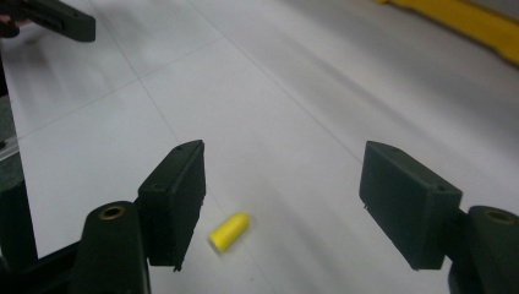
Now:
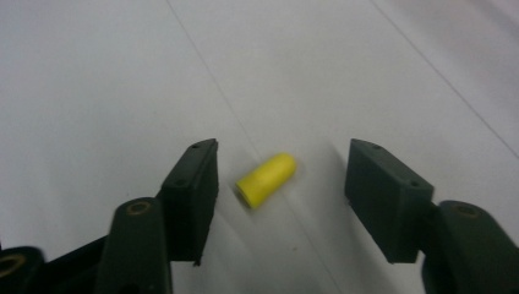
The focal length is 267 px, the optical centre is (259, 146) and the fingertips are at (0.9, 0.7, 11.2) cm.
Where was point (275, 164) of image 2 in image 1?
[235, 220]
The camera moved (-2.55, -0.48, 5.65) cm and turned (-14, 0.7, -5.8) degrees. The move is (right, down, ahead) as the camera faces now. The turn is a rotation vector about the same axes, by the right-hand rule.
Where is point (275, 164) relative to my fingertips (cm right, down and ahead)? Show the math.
In image 1: (235, 220)
Lens distortion: small
Corrected for the turn = (235, 220) rotated by (14, -0.7, 5.8) degrees = (229, 150)
Disparity in x = 229 − 275 = -46 px
Pixels from centre = 229 − 259 = -30 px
Depth = (focal length × move right − pixels from centre × move ahead) ÷ disparity = (267 × (-2.55) − (-30) × 5.65) ÷ (-46) = (-680.85 − (-169.5)) ÷ (-46) = -511.35 ÷ (-46) = 11.1 cm
Right of the camera = (x − centre x) × depth ÷ focal length = (275 − 259) × 11.1 ÷ 267 = 0.7 cm
Down from the camera = (y − centre y) × depth ÷ focal length = (164 − 146) × 11.1 ÷ 267 = 0.7 cm
Offset = (right, down, depth) − fingertips = (0.7, 0.7, 11.1) − (0.9, 0.7, 11.2) = (-0.2, 0.0, -0.1) cm
Between the fingers? yes
